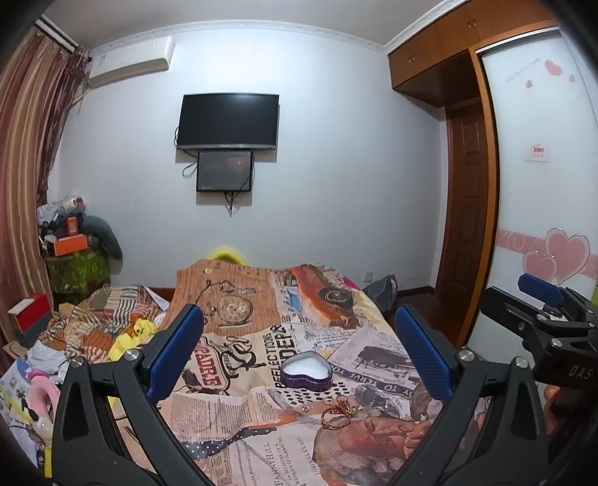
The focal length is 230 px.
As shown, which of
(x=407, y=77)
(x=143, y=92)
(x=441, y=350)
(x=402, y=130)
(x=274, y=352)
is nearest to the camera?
(x=441, y=350)

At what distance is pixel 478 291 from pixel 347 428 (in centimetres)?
121.9

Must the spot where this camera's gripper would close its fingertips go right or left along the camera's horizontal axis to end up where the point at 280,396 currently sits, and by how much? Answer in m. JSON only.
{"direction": "left", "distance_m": 0.033}

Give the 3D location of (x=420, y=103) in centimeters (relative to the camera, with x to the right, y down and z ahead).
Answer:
(122.3, -139.9, 178.3)

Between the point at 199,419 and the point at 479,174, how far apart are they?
231.9cm

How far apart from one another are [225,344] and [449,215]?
2.23 m

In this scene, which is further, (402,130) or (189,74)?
(402,130)

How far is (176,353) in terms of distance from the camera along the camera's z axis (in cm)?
7.9

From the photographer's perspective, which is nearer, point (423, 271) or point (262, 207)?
point (262, 207)

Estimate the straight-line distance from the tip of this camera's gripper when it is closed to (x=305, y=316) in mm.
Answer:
664

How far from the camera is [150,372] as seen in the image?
6.0 cm

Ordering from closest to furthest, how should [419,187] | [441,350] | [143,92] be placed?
[441,350], [143,92], [419,187]

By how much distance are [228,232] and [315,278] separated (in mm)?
867

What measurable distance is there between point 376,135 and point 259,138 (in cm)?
99.9

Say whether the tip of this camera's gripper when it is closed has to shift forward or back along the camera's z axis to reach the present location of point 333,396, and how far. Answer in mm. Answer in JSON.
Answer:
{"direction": "forward", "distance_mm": 217}

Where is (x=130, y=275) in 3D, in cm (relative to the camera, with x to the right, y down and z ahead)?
(-138.0, 27.7, 148.9)

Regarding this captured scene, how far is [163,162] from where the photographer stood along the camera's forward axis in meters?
1.41

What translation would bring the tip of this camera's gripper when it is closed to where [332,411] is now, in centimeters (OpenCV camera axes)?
(5.5, 25.1, 17.5)

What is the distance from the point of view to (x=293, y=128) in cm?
158.9

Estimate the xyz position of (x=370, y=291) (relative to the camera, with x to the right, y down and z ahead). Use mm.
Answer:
(566, 400, 1734)

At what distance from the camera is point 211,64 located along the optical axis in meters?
1.33

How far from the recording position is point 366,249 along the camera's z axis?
1.93 meters

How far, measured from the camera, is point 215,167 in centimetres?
144.8

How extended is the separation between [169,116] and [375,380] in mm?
1933

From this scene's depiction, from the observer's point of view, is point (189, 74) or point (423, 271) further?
point (423, 271)

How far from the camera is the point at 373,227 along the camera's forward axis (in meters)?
1.90

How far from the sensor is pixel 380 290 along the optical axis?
172.2 cm
